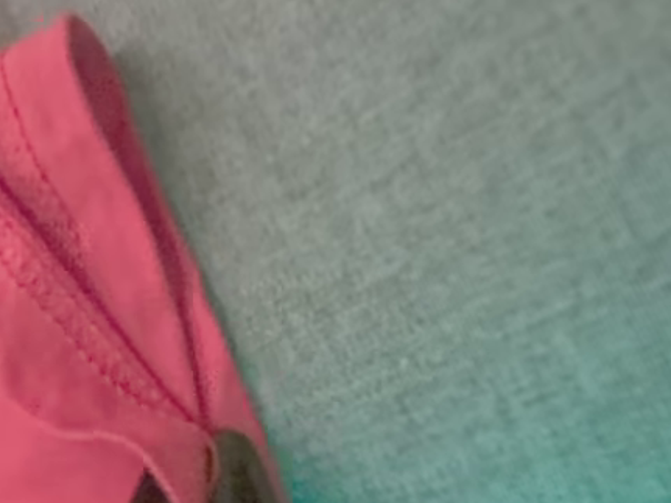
Looking through the camera, point (175, 61) is about five inches away.
The depth of point (400, 102) is four inches.
Measured from the camera, point (357, 329) is four inches away.
The picture puts point (548, 432) at a depth of four inches.
In camera coordinates, point (478, 70) has a depth of four inches.
The depth at point (424, 245) is four inches.
